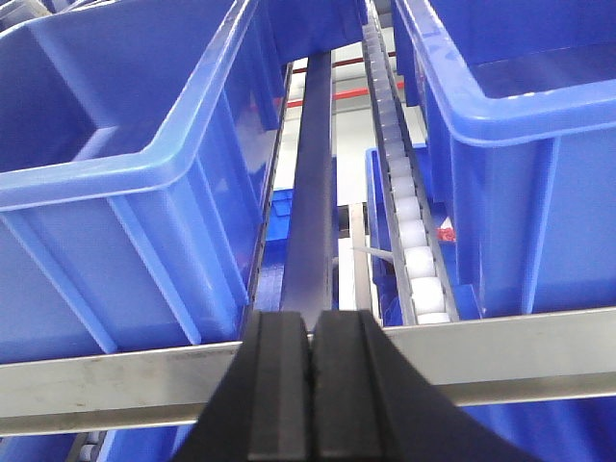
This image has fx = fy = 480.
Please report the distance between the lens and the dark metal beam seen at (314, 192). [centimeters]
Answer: 45.3 centimeters
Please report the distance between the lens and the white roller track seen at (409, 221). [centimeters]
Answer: 43.7 centimeters
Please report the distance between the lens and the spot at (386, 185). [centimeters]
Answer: 50.1 centimeters
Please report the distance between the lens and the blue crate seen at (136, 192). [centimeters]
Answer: 25.4 centimeters
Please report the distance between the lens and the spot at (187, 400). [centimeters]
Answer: 34.9 centimeters
